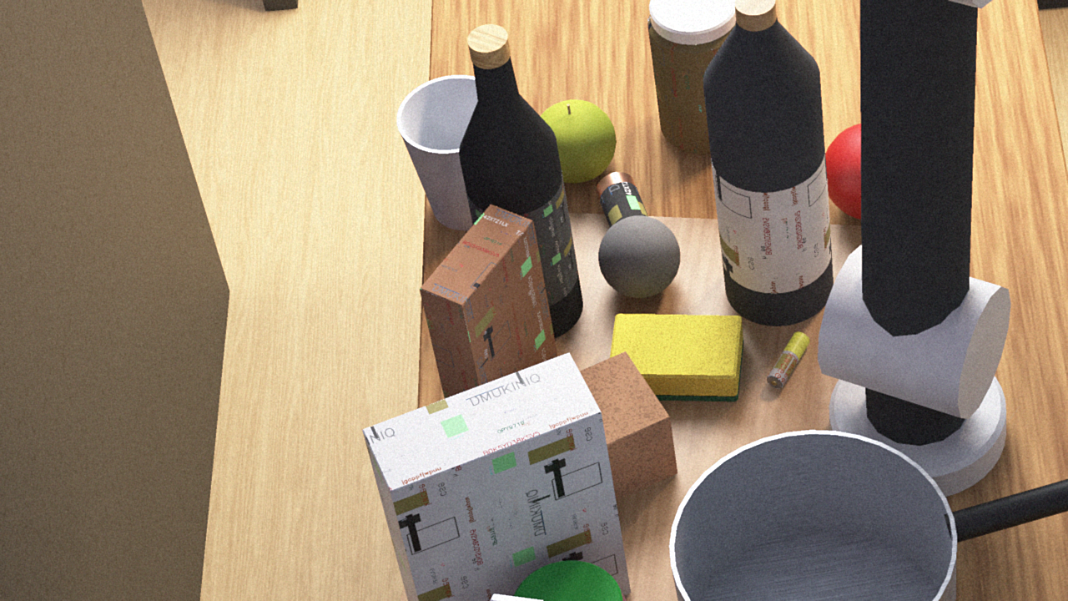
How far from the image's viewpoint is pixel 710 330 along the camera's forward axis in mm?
2204

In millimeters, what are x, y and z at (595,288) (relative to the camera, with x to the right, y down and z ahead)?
(50, -10, 2291)

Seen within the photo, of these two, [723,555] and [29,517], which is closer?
[723,555]

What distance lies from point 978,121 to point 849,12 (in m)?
0.18

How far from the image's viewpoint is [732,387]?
217.9cm

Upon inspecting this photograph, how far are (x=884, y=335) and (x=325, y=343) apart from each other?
1212 millimetres

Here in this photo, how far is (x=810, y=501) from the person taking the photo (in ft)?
6.80

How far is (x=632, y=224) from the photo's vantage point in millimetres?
2243

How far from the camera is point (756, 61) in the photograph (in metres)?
2.05

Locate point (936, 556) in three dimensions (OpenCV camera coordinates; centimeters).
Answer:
(29.1, 18.5, 202.1)

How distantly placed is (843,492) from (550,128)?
0.36 meters

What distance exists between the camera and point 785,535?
209.6 cm

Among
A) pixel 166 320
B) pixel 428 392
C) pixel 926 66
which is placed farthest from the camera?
pixel 166 320

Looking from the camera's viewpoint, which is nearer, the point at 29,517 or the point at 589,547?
the point at 589,547

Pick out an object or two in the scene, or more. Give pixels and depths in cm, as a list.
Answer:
- bottle [769,169]: 210.7 cm
- box [489,305]: 208.7 cm

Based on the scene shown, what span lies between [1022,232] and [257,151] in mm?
1303

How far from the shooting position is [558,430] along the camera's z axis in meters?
1.92

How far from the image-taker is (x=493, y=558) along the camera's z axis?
1.99 m
